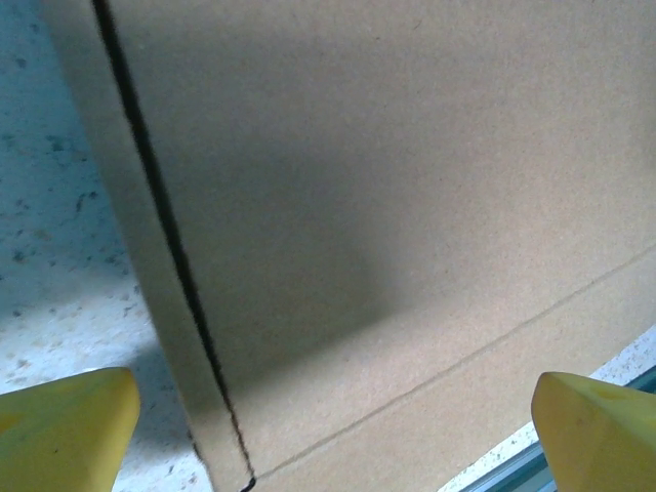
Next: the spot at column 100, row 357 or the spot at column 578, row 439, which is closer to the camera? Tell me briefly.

Going with the spot at column 578, row 439.

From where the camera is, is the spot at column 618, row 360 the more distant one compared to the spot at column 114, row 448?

Yes.

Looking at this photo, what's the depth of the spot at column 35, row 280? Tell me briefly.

Around 11.1 cm.

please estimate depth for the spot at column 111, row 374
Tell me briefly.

Looks like 8.5 cm.

